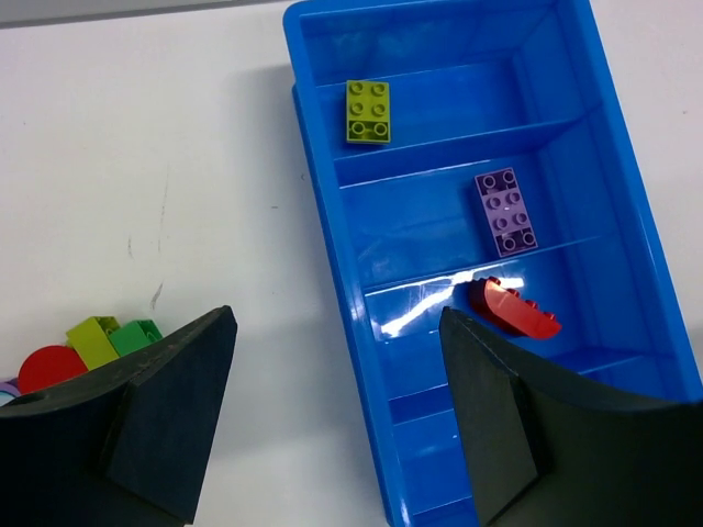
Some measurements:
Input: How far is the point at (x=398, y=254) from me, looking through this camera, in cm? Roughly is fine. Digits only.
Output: 32
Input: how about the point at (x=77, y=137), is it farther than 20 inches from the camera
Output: No
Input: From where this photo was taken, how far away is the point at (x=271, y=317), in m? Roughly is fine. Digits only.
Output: 0.31
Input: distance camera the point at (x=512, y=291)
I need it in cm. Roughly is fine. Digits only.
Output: 30
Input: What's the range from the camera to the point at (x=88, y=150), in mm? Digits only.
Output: 308
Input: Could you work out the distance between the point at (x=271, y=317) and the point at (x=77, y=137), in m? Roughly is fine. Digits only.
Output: 0.19
